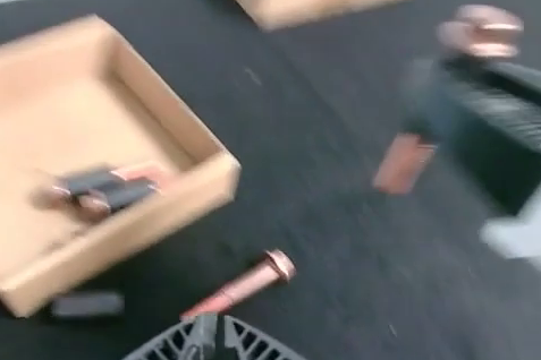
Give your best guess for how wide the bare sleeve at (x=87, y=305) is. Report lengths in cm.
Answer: Roughly 1.7 centimeters.
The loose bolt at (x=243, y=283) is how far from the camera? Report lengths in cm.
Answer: Roughly 33.3 centimeters.
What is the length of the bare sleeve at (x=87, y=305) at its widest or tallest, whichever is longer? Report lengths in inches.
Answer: Roughly 1.7 inches.
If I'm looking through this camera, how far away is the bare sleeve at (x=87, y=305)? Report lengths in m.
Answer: Roughly 0.310 meters.
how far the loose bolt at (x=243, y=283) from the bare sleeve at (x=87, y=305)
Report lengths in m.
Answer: Roughly 0.096 meters.
